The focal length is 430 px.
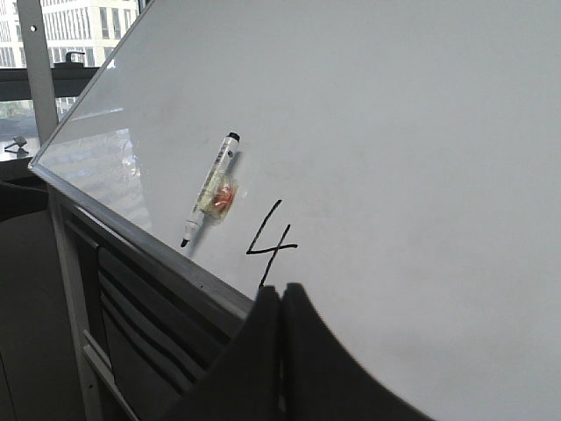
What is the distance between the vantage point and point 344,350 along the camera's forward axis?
8.0cm

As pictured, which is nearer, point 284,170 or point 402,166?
point 402,166

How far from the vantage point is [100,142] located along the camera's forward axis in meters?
0.68

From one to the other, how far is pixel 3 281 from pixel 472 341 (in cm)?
94.4

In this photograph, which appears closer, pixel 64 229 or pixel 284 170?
pixel 284 170

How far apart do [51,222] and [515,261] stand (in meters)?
0.91

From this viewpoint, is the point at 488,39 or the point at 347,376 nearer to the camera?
the point at 347,376

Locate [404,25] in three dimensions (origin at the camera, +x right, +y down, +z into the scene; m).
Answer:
(0.114, -0.165, 0.408)

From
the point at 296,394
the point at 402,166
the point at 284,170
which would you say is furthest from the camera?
the point at 284,170

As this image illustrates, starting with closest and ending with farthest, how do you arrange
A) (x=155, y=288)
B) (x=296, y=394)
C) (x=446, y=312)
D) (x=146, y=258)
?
(x=296, y=394), (x=446, y=312), (x=146, y=258), (x=155, y=288)

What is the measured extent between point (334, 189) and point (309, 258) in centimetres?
6.5

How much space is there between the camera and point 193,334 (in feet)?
1.54

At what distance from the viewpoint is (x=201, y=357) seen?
0.47 meters

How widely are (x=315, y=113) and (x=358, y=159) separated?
0.271 ft

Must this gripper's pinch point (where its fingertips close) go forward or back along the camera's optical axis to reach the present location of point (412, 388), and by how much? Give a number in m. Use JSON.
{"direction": "forward", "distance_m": 0.149}

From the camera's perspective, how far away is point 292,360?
8.1cm

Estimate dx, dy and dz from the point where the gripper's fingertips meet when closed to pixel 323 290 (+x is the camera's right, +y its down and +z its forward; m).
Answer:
(0.030, 0.038, 0.215)

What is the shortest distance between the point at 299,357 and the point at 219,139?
0.44 meters

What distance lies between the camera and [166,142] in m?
0.57

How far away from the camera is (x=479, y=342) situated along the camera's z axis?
25.6 cm

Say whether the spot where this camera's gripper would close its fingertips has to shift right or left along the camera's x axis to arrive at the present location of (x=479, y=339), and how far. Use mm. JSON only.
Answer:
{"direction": "right", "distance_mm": 115}

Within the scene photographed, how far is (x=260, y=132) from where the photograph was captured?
0.47m

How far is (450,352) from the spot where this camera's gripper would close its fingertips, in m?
0.19

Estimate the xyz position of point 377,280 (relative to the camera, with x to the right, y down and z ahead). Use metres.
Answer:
(0.068, 0.057, 0.311)

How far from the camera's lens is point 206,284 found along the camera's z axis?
40.3 centimetres

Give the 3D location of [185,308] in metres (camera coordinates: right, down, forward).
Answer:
(-0.110, 0.119, 0.480)

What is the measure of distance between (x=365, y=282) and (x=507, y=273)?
9.3 cm
